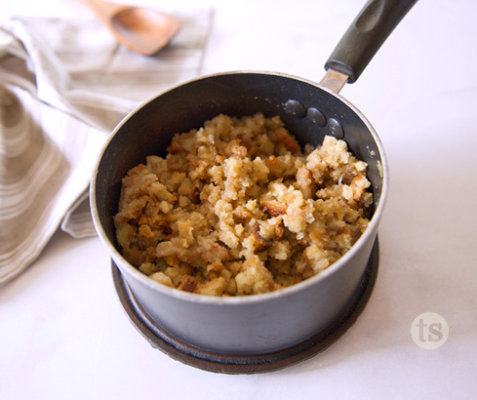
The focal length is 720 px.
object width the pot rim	6.1 inches
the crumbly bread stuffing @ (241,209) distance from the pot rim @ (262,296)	3.6 inches
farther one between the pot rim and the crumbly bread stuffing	The crumbly bread stuffing
